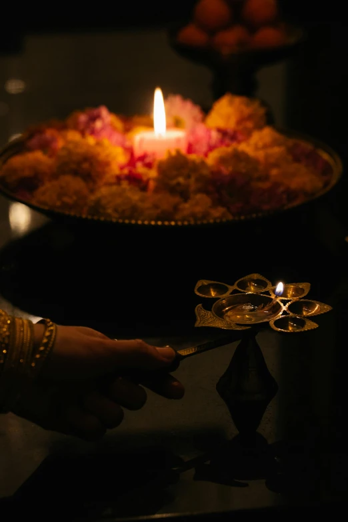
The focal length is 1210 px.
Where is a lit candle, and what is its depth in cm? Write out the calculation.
Pixel: (159, 134)
Edges: (158, 158), (161, 91)
Span in pixels = sqrt((161 - 158)^2 + (158 - 91)^2) = 67 px
True span ≈ 9.0 cm
Depth = focal length * true span / span in pixels = 1210 * 9.0 / 67 = 162.5 cm
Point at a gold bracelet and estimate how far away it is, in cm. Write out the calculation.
Pixel: (44, 347)
Edges: (34, 375), (53, 323)
Span in pixels = sqrt((53 - 34)^2 + (375 - 323)^2) = 55 px
True span ≈ 5.1 cm
Depth = focal length * true span / span in pixels = 1210 * 5.1 / 55 = 112.2 cm
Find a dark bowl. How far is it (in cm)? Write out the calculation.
Pixel: (240, 55)
Edges: (176, 51), (304, 39)
Span in pixels = sqrt((304 - 176)^2 + (51 - 39)^2) = 129 px
True span ≈ 21.5 cm
Depth = focal length * true span / span in pixels = 1210 * 21.5 / 129 = 201.7 cm
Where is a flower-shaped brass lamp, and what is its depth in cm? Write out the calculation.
Pixel: (257, 305)
Edges: (197, 305), (331, 309)
Span in pixels = sqrt((331 - 197)^2 + (309 - 305)^2) = 134 px
True span ≈ 12.7 cm
Depth = focal length * true span / span in pixels = 1210 * 12.7 / 134 = 114.7 cm
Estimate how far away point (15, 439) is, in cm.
120.1
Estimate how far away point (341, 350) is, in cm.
133.6
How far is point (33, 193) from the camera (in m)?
1.51
